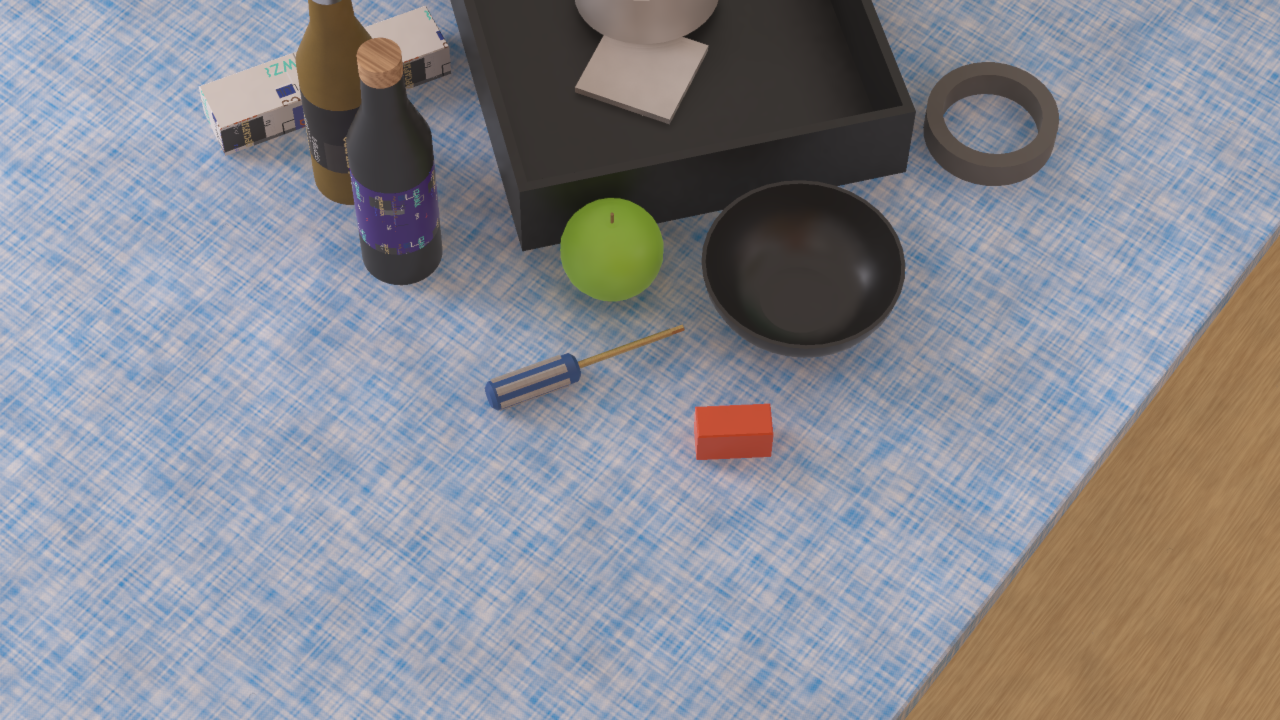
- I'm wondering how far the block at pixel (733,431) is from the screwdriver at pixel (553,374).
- 0.14 m
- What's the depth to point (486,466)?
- 1.82 m
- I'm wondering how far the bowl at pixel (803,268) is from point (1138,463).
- 0.78 m
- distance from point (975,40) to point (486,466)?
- 0.54 m
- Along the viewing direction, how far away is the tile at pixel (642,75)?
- 1.99 m
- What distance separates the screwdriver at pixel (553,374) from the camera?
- 1.83 m
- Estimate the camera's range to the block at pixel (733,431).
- 1.79 m
